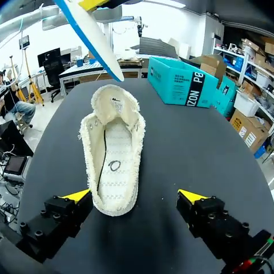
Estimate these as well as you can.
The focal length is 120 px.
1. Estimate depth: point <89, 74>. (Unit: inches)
44.5
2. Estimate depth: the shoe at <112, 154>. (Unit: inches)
9.2
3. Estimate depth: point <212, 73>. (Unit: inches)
54.4
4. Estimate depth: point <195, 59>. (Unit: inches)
72.7
